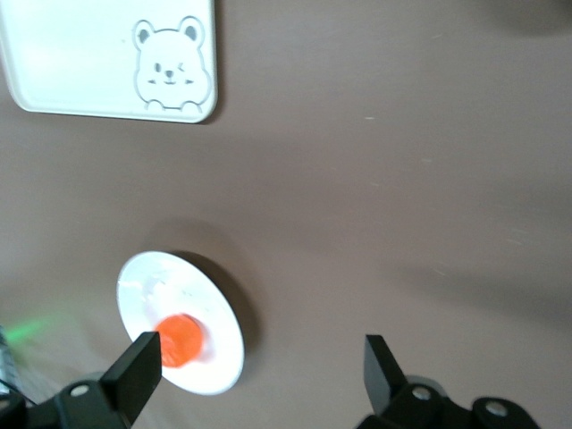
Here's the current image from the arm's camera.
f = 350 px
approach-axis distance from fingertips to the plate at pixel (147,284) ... 0.355 metres
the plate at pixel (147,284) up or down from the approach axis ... down
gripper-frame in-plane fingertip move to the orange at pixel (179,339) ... 0.139 metres to the left; 0.149 metres down
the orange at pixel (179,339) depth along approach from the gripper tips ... 0.304 metres
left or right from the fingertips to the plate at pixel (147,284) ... left
